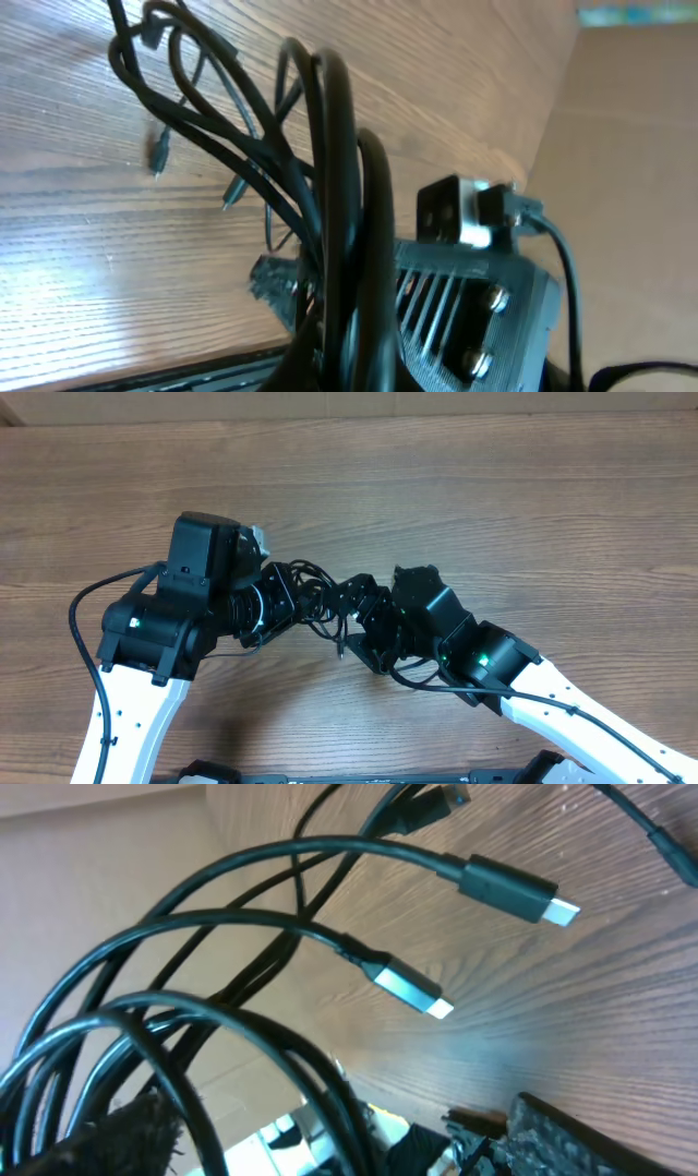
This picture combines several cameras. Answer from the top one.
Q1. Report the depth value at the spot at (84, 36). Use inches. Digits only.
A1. 9.8

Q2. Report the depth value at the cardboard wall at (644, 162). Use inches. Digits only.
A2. 29.4

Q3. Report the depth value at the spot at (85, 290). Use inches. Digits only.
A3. 11.6

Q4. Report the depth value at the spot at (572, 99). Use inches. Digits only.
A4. 33.9

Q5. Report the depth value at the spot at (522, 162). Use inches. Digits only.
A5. 33.4

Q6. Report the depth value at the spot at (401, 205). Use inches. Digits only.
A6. 22.1

